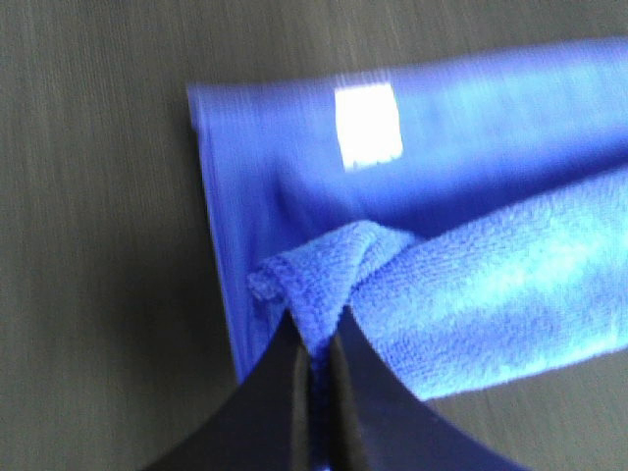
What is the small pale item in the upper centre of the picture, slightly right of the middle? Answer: A white rectangular patch or tag
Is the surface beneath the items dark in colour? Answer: Yes, the surface is dark.
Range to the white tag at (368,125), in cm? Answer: The white tag at (368,125) has a depth from the camera of 19.1 cm.
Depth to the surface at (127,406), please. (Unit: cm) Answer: The surface at (127,406) sits 17.1 cm from the camera.
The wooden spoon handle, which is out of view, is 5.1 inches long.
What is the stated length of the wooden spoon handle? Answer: 5.1 inches
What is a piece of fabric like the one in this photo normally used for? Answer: Wiping or drying things
